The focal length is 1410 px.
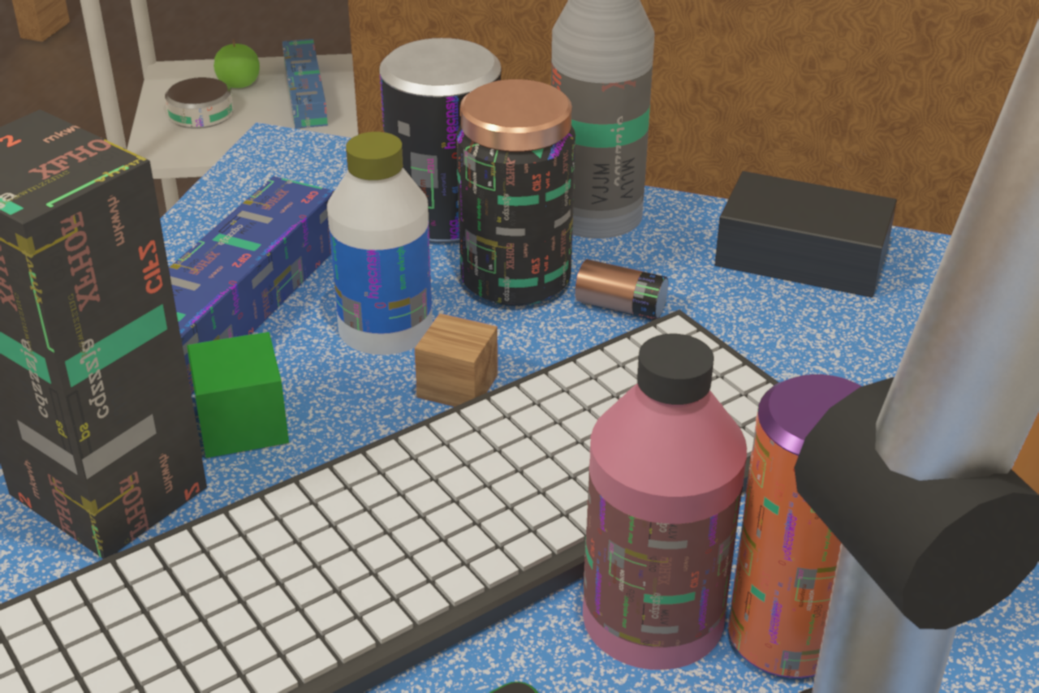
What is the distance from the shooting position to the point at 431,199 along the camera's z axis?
0.876 meters

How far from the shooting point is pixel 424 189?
87.3 cm

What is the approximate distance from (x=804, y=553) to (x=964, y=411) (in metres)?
0.162

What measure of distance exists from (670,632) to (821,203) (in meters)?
0.357

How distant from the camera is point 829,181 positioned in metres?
1.135

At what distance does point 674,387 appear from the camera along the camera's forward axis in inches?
21.64

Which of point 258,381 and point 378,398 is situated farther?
point 378,398

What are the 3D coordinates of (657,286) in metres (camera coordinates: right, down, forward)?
(0.080, -0.035, 0.819)

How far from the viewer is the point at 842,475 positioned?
0.457 meters

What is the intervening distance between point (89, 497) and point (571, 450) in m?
0.234

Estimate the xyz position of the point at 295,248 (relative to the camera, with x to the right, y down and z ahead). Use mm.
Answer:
(-134, -58, 844)

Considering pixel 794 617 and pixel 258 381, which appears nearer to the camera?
pixel 794 617

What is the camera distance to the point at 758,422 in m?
0.559

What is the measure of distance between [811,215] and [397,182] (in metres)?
0.263

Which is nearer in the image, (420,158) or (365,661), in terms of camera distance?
(365,661)

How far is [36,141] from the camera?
2.012 feet

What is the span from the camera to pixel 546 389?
0.754 meters
